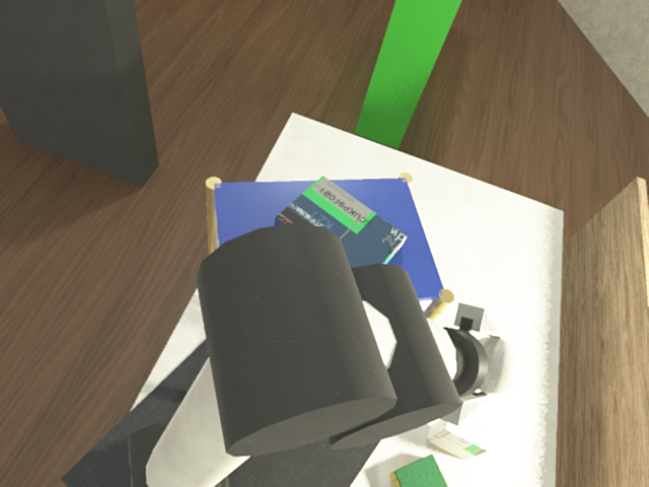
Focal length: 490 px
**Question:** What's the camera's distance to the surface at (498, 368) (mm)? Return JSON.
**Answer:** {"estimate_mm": 544}

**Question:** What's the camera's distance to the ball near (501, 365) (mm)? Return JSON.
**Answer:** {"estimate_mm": 544}

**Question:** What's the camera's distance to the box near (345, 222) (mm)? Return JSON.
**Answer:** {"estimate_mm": 576}

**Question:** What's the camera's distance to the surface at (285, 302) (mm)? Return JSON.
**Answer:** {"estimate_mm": 267}

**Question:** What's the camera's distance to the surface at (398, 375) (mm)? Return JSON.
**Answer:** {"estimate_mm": 327}

